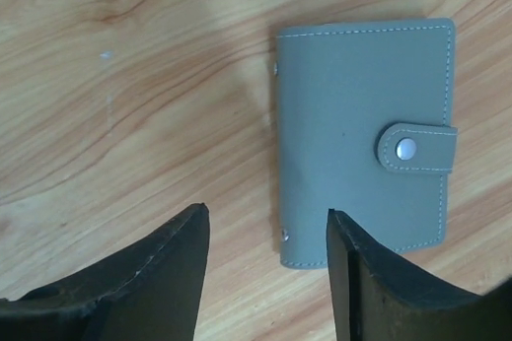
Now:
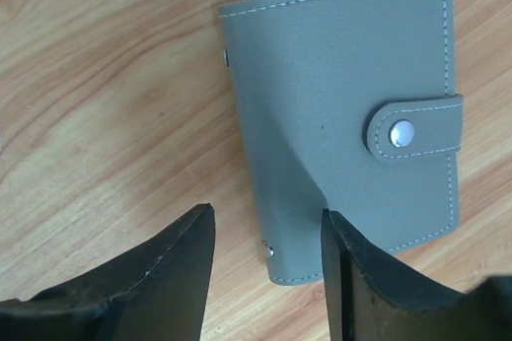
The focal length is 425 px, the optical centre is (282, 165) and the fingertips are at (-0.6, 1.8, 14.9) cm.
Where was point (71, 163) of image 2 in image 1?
[161, 145]
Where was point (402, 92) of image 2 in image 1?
[409, 116]
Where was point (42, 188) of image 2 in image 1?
[136, 164]
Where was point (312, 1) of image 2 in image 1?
[348, 35]
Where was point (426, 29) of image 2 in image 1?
[432, 70]
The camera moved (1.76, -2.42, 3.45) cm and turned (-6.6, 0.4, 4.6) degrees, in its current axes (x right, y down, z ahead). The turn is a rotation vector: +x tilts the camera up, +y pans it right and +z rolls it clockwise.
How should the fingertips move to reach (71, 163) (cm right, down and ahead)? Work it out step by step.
Same point in image 1: (161, 145)
Lens distortion: small
With the camera's turn undone = (161, 145) rotated by (6.6, -0.4, -4.6) degrees = (153, 105)
Disparity in x = 153 − 71 = 82 px
Pixels from centre = 153 − 282 = -129 px
Depth = (focal length × move right − pixels from centre × move ahead) ÷ disparity = (425 × 1.76 − (-129) × 3.45) ÷ 82 = (748 − (-445.05)) ÷ 82 = 1193.05 ÷ 82 = 14.5 cm
Right of the camera = (x − centre x) × depth ÷ focal length = (71 − 282) × 14.5 ÷ 425 = -7.2 cm
Down from the camera = (y − centre y) × depth ÷ focal length = (163 − 165) × 14.5 ÷ 425 = -0.1 cm
From the fingertips = (right, down, depth) − fingertips = (-7.2, -0.1, 14.5) − (-0.6, 1.8, 14.9) = (-6.6, -1.9, -0.4) cm
Between the fingers? no
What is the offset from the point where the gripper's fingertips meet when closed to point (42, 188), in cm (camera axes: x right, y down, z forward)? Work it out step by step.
Same point in image 1: (136, 164)
Lens distortion: small
With the camera's turn undone = (136, 164) rotated by (6.6, -0.4, -4.6) degrees = (130, 127)
Disparity in x = 130 − 42 = 88 px
Pixels from centre = 130 − 282 = -152 px
Depth = (focal length × move right − pixels from centre × move ahead) ÷ disparity = (425 × 1.76 − (-152) × 3.45) ÷ 88 = (748 − (-524.4)) ÷ 88 = 1272.4 ÷ 88 = 14.5 cm
Right of the camera = (x − centre x) × depth ÷ focal length = (42 − 282) × 14.5 ÷ 425 = -8.2 cm
Down from the camera = (y − centre y) × depth ÷ focal length = (188 − 165) × 14.5 ÷ 425 = 0.8 cm
From the fingertips = (right, down, depth) − fingertips = (-8.2, 0.8, 14.5) − (-0.6, 1.8, 14.9) = (-7.6, -1.0, -0.4) cm
Between the fingers? no
